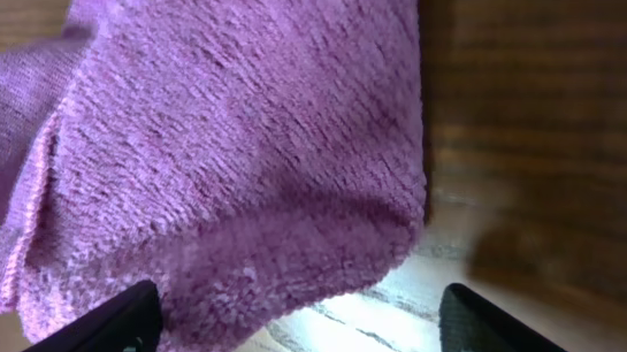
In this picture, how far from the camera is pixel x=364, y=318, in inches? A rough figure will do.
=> 5 in.
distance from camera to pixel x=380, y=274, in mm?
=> The camera is 101 mm from pixel x=380, y=274.
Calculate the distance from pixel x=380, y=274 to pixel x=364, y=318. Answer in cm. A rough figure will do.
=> Around 3 cm.
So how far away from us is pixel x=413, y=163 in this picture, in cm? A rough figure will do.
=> Roughly 10 cm.
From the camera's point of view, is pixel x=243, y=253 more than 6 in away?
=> No
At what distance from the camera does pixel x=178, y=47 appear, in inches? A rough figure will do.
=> 4 in from the camera.
